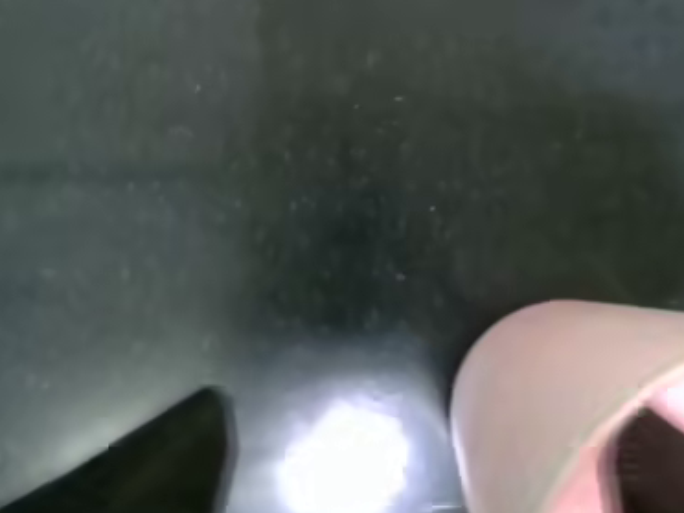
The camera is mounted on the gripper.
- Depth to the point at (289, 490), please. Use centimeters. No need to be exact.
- 16 centimeters from the camera.
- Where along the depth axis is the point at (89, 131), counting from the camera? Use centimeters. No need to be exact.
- Its depth is about 15 centimeters.
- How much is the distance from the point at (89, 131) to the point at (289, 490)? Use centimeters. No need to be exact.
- About 10 centimeters apart.
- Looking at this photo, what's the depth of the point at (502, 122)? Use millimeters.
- It's roughly 158 millimeters from the lens.
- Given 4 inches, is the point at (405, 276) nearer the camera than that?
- No
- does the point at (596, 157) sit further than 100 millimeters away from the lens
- Yes
